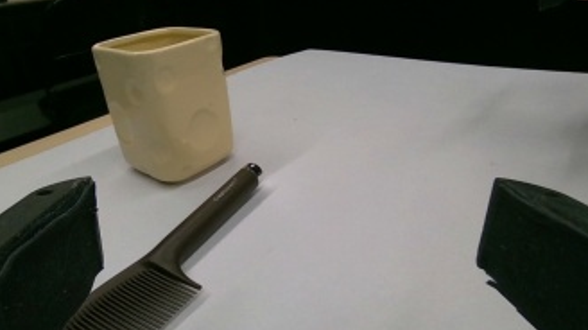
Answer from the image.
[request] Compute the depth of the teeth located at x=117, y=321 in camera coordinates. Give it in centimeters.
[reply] about 20 cm
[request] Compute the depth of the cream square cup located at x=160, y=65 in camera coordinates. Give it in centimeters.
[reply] about 27 cm
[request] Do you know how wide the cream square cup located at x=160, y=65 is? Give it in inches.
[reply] about 4 in
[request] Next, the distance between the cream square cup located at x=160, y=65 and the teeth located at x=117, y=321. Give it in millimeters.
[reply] about 170 mm
